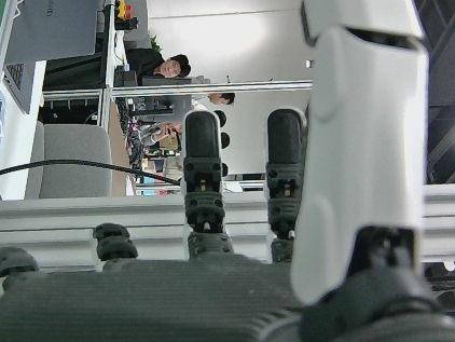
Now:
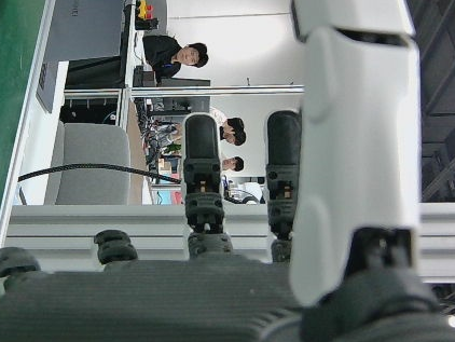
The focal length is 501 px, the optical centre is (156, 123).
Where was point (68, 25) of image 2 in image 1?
[44, 24]
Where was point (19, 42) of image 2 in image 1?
out of view
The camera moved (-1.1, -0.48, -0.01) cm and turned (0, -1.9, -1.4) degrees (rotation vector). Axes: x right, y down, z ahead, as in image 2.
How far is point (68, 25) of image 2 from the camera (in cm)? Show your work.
Match in image 1: (44, 24)
Lens distortion: small
With the camera's turn undone = (44, 24) rotated by (0, 1.9, 1.4) degrees = (64, 22)
Disparity in x = 64 - 68 = -4 px, too small to triangulate
Depth: about 112.1 cm
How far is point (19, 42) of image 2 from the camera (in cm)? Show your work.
Match in image 1: out of view, so can't triangulate
Depth: about 35.4 cm
